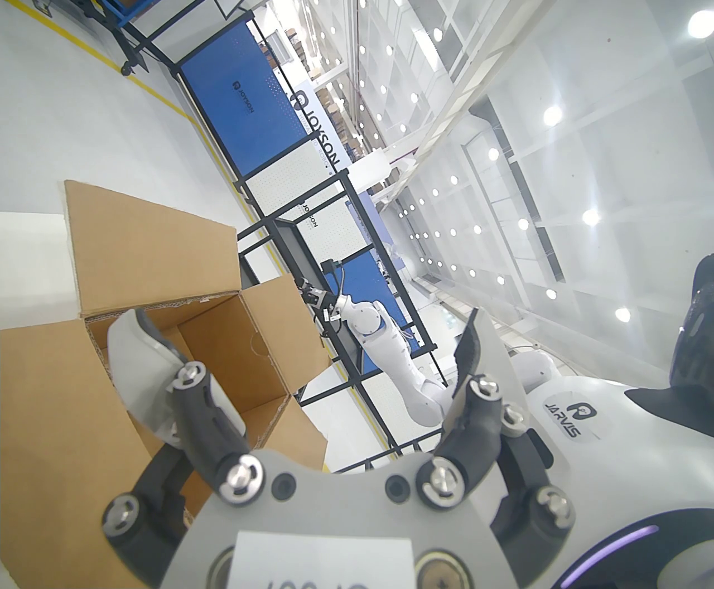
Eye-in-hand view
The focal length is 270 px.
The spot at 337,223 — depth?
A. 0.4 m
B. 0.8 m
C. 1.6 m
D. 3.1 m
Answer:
D
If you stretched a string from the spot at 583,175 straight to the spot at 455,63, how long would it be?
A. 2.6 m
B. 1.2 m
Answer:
A
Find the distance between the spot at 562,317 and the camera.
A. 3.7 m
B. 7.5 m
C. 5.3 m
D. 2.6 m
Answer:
C
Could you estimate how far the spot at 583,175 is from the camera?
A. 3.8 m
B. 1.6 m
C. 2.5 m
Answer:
A
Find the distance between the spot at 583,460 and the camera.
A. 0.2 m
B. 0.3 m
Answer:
B
